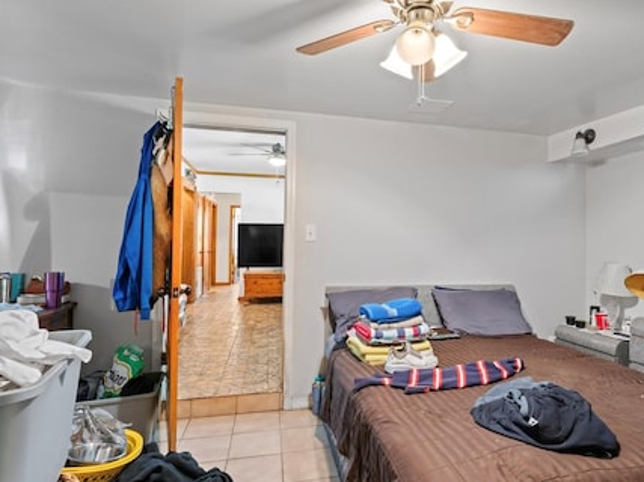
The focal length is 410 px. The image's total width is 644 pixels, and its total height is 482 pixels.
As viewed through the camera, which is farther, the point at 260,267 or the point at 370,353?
the point at 260,267

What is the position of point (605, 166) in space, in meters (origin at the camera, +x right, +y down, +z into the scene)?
(2.64, -0.70, 3.49)

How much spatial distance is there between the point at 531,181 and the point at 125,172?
11.3 feet

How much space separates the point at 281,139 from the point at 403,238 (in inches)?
103

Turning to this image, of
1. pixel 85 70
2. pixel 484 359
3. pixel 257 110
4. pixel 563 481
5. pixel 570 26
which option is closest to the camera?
pixel 563 481

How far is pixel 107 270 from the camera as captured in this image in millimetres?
3164

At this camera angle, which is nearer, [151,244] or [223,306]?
[151,244]

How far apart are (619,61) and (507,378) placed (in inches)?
73.4

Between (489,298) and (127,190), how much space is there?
9.65ft

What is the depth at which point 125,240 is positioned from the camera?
2386 mm

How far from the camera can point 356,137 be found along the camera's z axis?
134 inches

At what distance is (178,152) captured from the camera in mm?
2230

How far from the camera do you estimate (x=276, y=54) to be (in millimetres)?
2305

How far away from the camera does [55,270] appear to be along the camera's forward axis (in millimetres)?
3137

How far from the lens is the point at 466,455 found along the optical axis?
1.24m

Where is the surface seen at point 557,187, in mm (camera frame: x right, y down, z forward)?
(2275, -517, 3676)

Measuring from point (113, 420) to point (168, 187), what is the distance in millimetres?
1230

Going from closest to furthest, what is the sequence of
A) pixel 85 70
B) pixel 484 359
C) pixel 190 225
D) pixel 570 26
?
pixel 570 26, pixel 484 359, pixel 85 70, pixel 190 225

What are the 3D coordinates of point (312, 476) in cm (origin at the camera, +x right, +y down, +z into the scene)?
(-3, 134, 236)

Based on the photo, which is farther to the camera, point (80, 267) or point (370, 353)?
point (80, 267)

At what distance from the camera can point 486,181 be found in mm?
3587

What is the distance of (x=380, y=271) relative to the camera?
3429 millimetres

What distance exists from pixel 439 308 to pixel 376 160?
1346 millimetres
